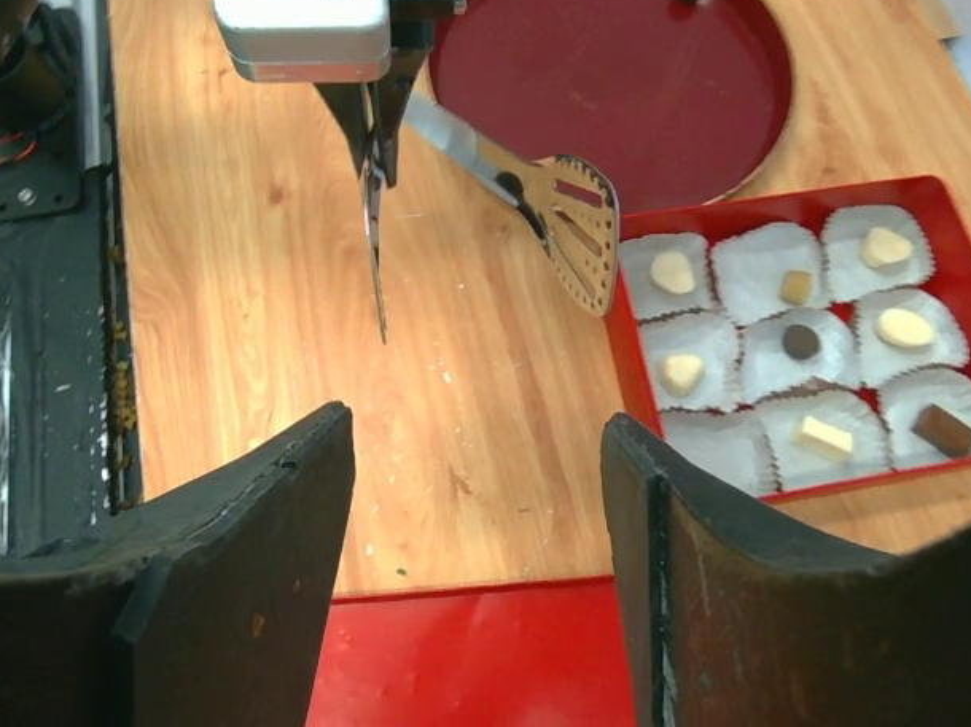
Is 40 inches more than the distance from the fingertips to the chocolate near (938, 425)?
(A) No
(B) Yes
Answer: (B)
